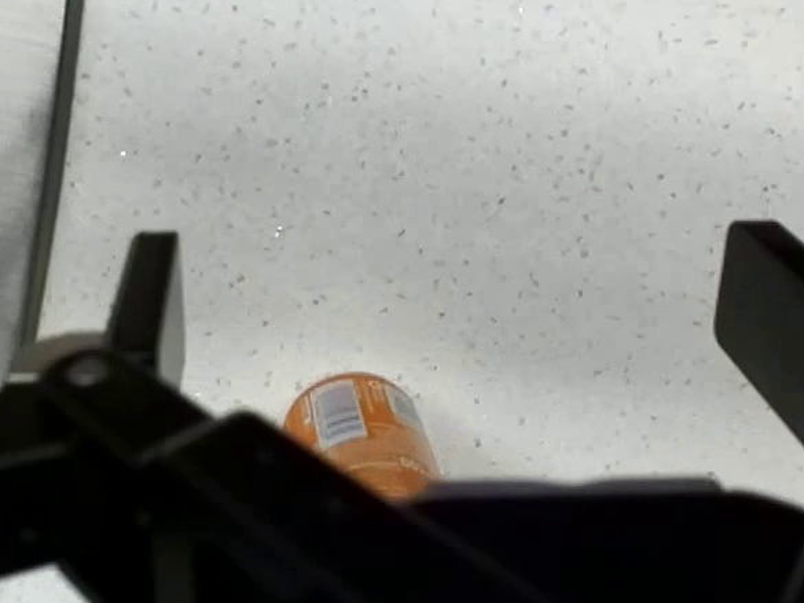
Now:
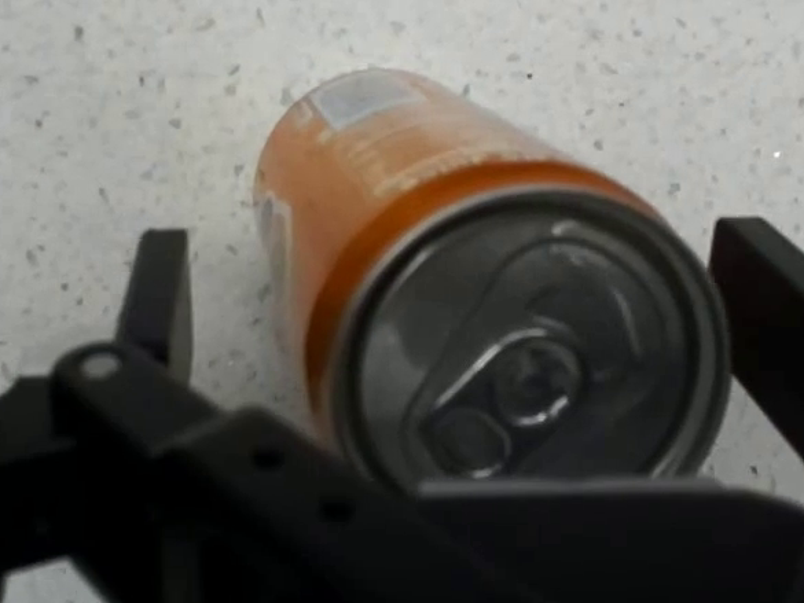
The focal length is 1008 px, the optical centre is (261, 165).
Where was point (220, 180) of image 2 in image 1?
hidden
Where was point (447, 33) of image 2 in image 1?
[387, 349]
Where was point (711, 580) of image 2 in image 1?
on the gripper
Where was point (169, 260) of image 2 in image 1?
on the gripper
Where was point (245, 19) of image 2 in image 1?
[274, 348]
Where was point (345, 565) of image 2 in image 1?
on the gripper
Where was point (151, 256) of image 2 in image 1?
on the gripper
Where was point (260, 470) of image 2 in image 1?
on the gripper
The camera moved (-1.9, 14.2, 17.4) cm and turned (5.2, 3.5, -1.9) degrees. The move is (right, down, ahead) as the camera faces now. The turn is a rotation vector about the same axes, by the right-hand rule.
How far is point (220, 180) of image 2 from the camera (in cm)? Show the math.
In image 1: hidden, so can't triangulate
Estimated depth ≈ 22.9 cm
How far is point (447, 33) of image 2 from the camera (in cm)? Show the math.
In image 1: (387, 349)
Lens distortion: small
Corrected for the turn = (387, 349) rotated by (-5.2, -3.5, 1.9) degrees = (319, 447)
Parallax in y = 447 - 33 = 414 px
Pixels from centre = 447 - 165 = 282 px
Depth = (focal length · move down - pixels from centre · move ahead) / parallax = (1008 · 14.2 - 282 · 17.4) / 414 = (14313.6 - 4906.8) / 414 = 9406.8 / 414 = 22.7 cm
